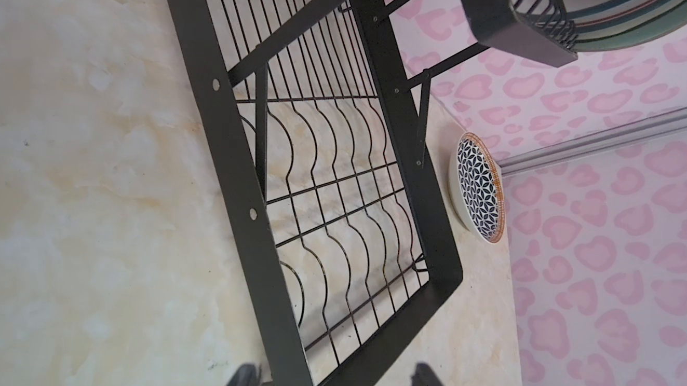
**How far forward must the end effector still travel before its fingertips come level with the dish rack at column 233, row 143? (Unit: cm)**
around 18 cm

**If you want to line up with the dish rack at column 233, row 143, is it a left or a right move?**
left

